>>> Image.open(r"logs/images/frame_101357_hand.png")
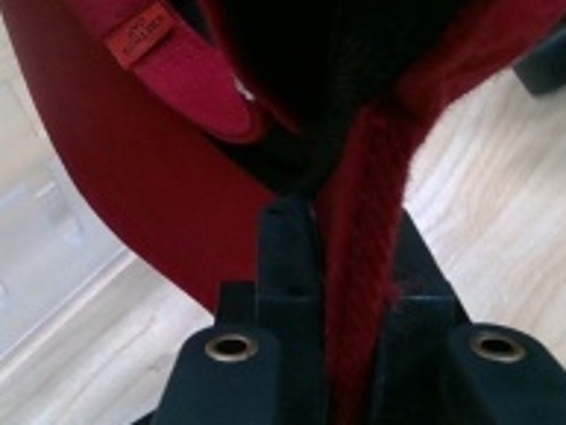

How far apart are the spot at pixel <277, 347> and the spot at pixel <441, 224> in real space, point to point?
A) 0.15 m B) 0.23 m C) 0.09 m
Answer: B
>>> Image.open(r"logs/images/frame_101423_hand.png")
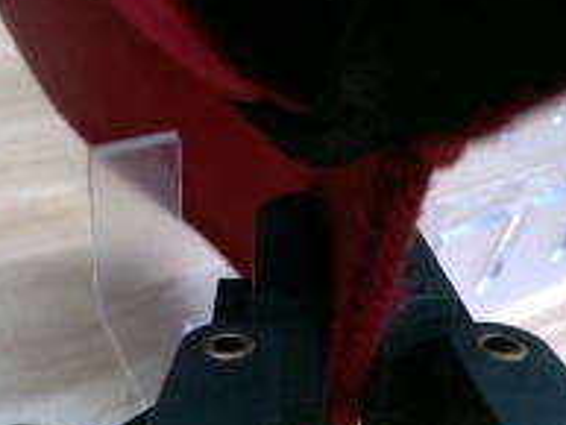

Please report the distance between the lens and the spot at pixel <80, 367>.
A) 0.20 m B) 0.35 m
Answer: A
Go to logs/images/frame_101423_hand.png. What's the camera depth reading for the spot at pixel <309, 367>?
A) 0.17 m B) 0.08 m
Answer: B
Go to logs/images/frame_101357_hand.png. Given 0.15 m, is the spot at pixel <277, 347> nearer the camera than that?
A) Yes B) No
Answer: A
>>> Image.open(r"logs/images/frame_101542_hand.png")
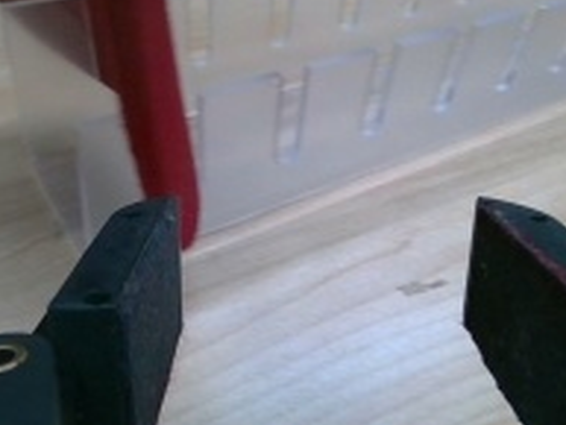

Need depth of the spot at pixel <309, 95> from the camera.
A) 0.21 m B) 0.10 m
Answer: A
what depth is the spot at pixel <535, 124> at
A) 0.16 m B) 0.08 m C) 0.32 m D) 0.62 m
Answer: C
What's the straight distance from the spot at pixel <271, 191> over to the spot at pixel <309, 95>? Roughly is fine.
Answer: 0.04 m
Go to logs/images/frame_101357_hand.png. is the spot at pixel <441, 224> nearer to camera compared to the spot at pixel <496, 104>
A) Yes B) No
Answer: A
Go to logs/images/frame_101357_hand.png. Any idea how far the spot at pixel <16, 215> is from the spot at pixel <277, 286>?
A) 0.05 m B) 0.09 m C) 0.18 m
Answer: C
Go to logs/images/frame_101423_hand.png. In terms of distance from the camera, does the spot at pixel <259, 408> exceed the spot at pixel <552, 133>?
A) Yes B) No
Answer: B
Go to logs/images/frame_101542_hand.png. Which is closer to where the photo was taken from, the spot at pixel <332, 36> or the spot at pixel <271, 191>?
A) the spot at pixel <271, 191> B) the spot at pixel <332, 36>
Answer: A
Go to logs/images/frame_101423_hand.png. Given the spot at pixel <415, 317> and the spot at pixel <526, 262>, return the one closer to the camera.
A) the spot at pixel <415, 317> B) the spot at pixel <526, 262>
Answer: A
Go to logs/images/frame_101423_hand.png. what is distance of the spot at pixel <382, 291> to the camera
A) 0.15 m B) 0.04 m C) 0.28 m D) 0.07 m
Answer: D
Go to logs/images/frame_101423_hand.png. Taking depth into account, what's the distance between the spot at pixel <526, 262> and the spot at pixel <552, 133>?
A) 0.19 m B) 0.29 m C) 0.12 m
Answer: C
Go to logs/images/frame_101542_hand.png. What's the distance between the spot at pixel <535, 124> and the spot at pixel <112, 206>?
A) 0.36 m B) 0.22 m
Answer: B
